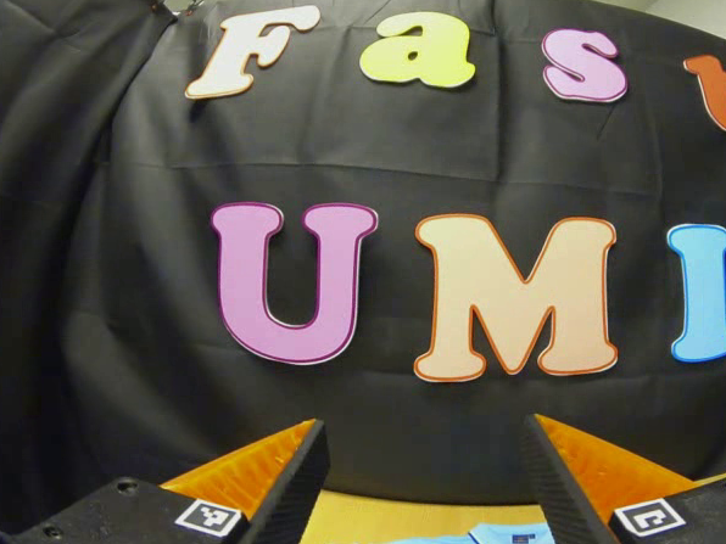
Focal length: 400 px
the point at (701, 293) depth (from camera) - 47.4 cm.
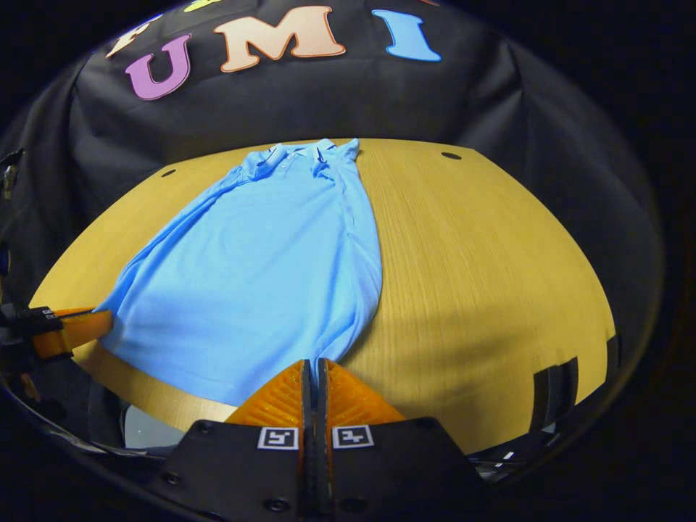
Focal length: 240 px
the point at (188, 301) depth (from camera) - 19.1 cm.
